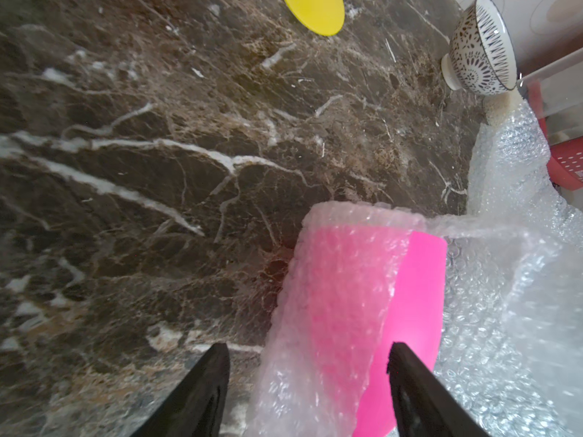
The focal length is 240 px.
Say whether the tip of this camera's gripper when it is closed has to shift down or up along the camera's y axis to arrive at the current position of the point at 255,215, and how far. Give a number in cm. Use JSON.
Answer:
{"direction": "up", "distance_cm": 5.2}

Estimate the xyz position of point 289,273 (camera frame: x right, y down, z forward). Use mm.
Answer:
(-1, 36, 170)

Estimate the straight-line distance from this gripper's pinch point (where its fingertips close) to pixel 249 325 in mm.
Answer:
73

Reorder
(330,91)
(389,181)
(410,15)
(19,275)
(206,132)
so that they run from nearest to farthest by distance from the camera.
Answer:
(19,275)
(206,132)
(330,91)
(389,181)
(410,15)

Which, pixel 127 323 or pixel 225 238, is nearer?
pixel 127 323

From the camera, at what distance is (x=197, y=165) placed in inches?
6.15

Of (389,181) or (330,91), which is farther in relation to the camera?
(389,181)

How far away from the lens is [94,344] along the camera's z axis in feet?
0.406

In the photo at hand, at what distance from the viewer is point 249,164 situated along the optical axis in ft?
0.567

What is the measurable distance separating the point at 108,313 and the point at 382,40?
33.2 cm

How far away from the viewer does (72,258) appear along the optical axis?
4.88 inches

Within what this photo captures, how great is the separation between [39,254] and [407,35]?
1.265 ft

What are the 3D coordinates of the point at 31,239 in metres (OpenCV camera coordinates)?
(-0.116, 0.009, 0.119)

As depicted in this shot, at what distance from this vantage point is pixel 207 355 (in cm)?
8.7

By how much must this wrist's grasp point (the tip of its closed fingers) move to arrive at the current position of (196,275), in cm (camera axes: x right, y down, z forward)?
(-6.2, -1.9, 5.3)

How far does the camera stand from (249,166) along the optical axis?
173mm

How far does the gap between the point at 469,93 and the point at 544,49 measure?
12.65 inches

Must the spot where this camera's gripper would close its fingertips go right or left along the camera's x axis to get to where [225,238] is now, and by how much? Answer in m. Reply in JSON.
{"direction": "left", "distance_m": 0.048}

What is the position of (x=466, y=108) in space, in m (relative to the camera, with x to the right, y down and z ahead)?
(0.266, -0.156, 0.352)

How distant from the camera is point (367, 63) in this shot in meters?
0.250

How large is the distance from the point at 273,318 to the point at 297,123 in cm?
13.8

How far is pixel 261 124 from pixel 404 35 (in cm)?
24.4

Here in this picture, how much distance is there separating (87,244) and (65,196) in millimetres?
24

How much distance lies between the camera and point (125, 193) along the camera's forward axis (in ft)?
0.450

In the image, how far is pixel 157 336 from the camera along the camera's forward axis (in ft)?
0.445

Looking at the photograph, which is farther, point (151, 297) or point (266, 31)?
point (266, 31)

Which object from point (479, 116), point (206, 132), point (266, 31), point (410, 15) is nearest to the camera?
point (206, 132)
